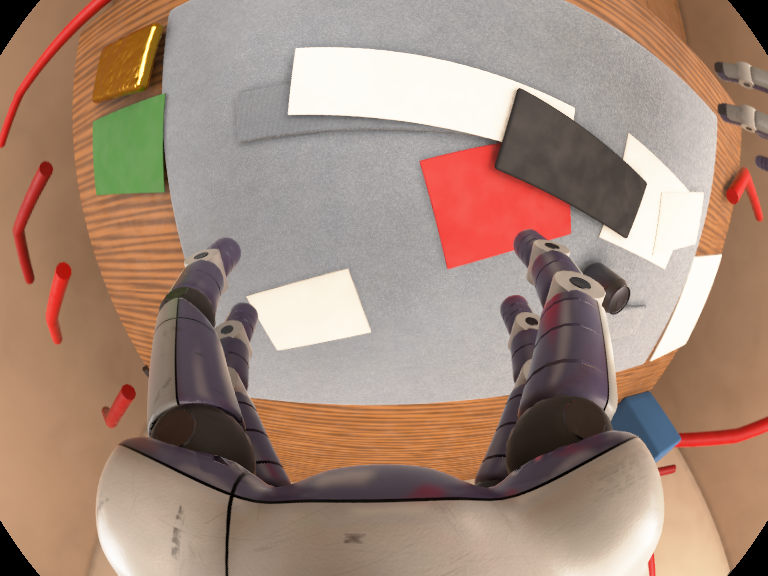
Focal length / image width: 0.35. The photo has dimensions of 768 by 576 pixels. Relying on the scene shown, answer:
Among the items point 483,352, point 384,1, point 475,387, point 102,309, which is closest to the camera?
point 384,1

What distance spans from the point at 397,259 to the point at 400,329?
0.125m

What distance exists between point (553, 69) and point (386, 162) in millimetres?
288

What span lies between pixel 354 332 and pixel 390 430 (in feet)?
1.226

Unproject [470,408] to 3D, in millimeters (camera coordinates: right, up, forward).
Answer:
(218, -303, 612)

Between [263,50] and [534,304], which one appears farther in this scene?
[534,304]

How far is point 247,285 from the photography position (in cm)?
39.5

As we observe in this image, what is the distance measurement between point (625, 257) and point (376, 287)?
492mm

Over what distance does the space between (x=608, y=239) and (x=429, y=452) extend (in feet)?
2.453

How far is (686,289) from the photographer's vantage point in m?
0.448

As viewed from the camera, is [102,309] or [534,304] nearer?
[534,304]

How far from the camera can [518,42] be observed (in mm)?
223

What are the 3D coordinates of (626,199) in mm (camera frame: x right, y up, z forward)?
(414, 151, 312)

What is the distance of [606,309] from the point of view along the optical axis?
0.336m

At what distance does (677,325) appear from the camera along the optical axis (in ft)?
1.702

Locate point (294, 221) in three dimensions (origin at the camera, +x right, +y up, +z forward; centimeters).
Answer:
(-12.2, 9.1, 34.9)

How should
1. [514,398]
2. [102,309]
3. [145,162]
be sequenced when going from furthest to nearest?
[102,309] → [145,162] → [514,398]

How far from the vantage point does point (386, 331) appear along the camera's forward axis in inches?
17.46

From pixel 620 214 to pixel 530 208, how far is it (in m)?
0.195

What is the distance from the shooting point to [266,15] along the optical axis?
199mm

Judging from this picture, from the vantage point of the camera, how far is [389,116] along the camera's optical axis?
27.1 centimetres

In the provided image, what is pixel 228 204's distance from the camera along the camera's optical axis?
12.99 inches

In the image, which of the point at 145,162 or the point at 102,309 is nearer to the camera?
the point at 145,162
